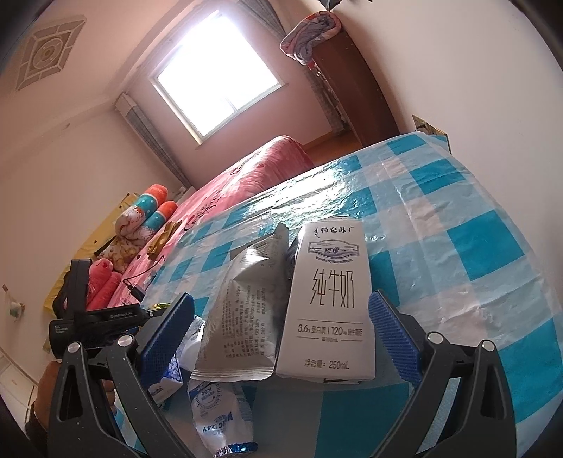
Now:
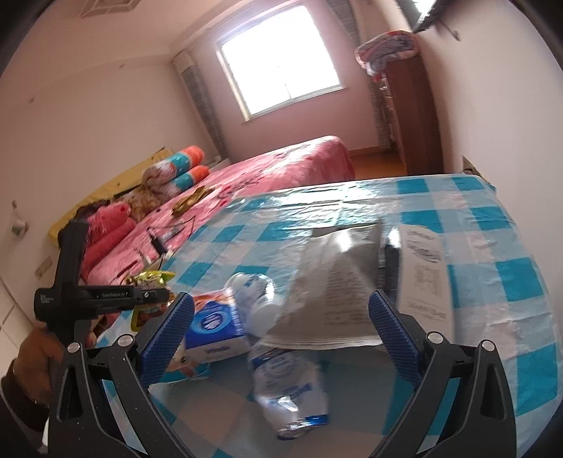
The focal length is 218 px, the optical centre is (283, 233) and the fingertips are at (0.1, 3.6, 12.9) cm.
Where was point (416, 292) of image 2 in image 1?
[313, 310]
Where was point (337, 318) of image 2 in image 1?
[232, 350]
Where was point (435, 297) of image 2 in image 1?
[344, 310]
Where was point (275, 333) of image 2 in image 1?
[198, 367]
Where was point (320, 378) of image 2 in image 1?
[241, 407]
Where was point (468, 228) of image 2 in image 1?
[407, 197]
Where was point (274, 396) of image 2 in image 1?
[207, 425]
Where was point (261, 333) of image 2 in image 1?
[191, 368]
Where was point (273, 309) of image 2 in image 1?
[198, 344]
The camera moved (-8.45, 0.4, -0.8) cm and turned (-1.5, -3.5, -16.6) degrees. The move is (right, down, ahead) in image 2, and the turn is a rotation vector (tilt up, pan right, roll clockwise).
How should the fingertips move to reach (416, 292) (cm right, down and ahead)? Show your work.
Same point in image 1: (313, 310)
Lens distortion: too large to triangulate
Depth: about 13.0 cm
Right of the camera: about 9.5 cm
Down from the camera: about 4.2 cm
From the fingertips = (right, down, depth) - fingertips = (9.5, 4.2, 13.0) - (0.1, 3.6, 12.9) = (9.4, 0.6, 0.1) cm
Between the fingers? no
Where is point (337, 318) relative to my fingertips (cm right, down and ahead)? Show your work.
Same point in image 1: (232, 350)
Lens distortion: too large to triangulate
Depth: about 14.4 cm
Right of the camera: about 3.9 cm
Down from the camera: about 6.1 cm
From the fingertips = (right, down, depth) - fingertips = (3.9, 6.1, 14.4) - (0.1, 3.6, 12.9) = (3.8, 2.5, 1.5) cm
Between the fingers? no
